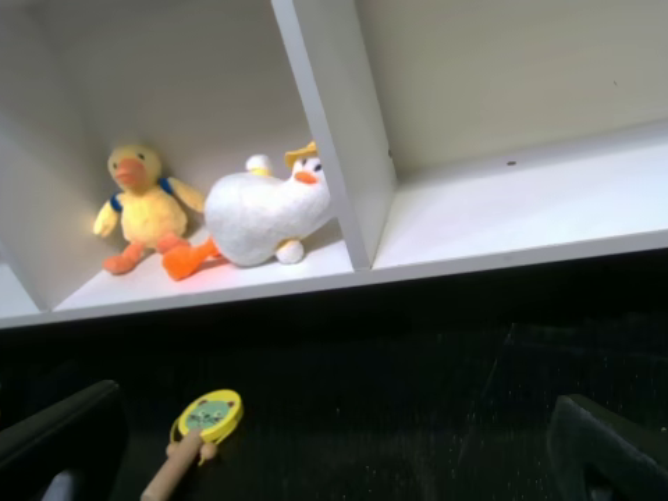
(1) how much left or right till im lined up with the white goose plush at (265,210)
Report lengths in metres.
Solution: Left 0.066 metres
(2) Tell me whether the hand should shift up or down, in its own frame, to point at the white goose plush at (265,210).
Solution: Down
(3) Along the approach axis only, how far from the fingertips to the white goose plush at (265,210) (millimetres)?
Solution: 250 millimetres
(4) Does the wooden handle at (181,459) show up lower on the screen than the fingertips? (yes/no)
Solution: Yes
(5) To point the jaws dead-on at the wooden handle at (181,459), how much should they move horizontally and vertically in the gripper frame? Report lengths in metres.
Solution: Left 0.115 metres / down 0.199 metres
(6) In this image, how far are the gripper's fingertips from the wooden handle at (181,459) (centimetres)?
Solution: 26.6 centimetres
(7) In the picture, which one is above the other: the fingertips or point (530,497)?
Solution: The fingertips
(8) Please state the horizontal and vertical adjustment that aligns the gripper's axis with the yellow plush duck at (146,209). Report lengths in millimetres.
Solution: Left 206 millimetres / down 104 millimetres
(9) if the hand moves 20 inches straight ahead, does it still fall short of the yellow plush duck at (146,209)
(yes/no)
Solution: No
